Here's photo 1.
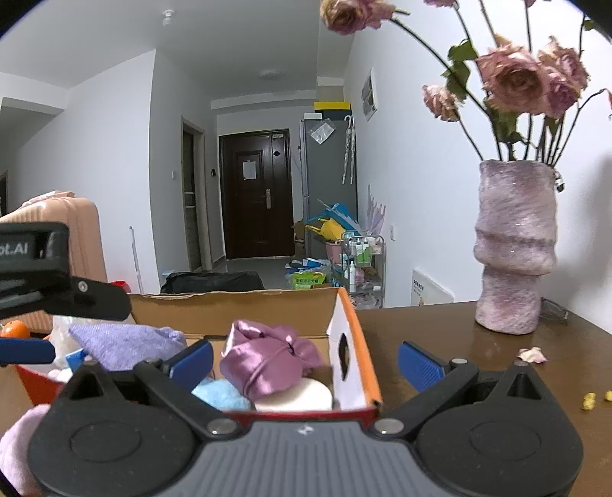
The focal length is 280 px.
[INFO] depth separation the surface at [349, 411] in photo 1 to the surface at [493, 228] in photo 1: 0.6 feet
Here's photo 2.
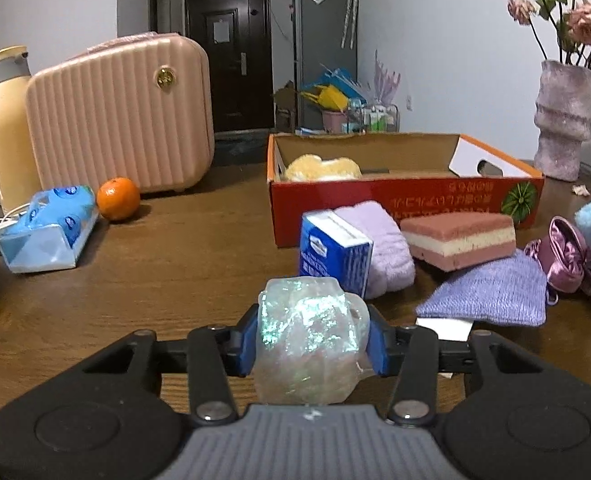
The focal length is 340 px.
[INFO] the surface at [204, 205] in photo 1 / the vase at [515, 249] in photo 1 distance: 13.1 feet
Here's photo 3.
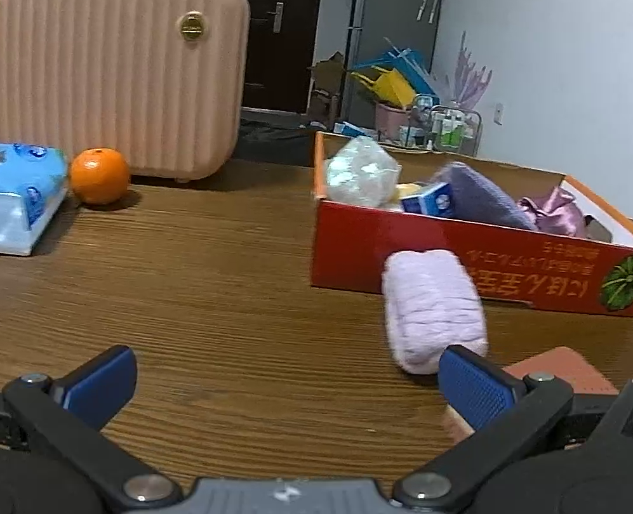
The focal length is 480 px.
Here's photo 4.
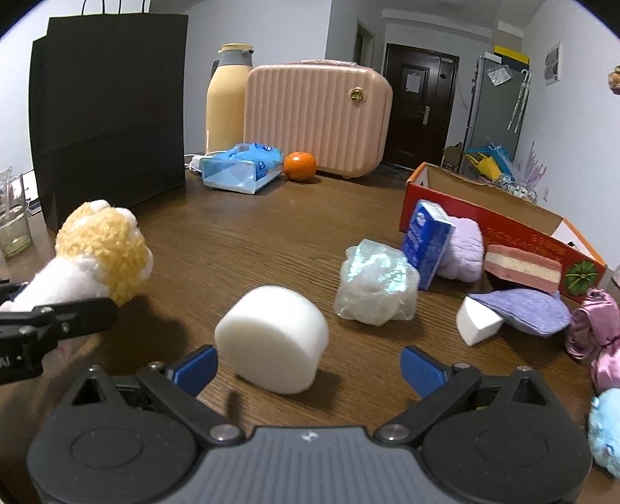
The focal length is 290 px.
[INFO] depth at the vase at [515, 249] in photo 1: 1.0 feet
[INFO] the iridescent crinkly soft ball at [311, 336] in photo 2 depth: 0.4 feet
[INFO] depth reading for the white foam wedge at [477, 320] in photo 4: 0.7 feet
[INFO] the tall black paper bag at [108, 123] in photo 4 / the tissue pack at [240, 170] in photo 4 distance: 0.7 feet
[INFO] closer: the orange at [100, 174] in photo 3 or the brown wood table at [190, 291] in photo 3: the brown wood table
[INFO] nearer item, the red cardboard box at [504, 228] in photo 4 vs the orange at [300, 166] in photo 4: the red cardboard box
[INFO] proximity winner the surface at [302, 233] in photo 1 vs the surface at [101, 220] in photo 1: the surface at [101, 220] in photo 1
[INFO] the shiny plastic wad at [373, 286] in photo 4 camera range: 0.6 feet
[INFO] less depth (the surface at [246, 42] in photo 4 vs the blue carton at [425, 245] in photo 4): the blue carton at [425, 245] in photo 4
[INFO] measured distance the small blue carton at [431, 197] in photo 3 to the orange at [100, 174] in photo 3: 1.0 feet
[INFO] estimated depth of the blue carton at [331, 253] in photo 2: 0.7 feet
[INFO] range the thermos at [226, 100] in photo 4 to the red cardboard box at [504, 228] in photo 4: 2.1 feet
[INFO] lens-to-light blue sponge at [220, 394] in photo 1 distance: 0.7 feet
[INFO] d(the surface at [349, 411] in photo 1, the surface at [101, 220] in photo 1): 10.2 feet
